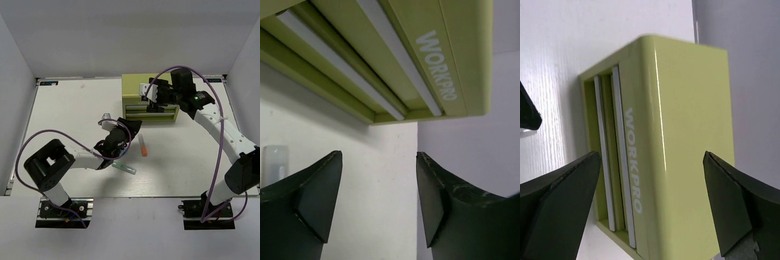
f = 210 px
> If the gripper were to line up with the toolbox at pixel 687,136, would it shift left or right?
right
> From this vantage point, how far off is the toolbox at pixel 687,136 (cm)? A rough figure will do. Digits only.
25
